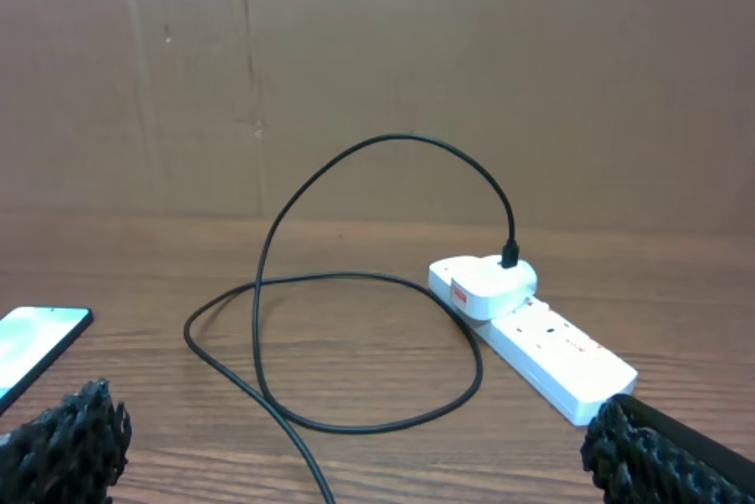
Say how far the tool tip is from the red switch @ <461, 289>. Answer in centimetres. Number only.
Answer: 31.1
left or right of the jaws: the black plug @ <509, 255>
Answer: right
For the socket @ <536, 340>, what's the left/right correction for the gripper in centimetres? Number only. Count left as positive.
Answer: -12.8
how far is the socket @ <536, 340> in front of gripper along the direction its pointing
Answer in centimetres. Number only.
Answer: 23.3
Along the approach direction, how far is the black plug @ <509, 255> past the fingertips in centimetres? Number only.
Answer: 28.5
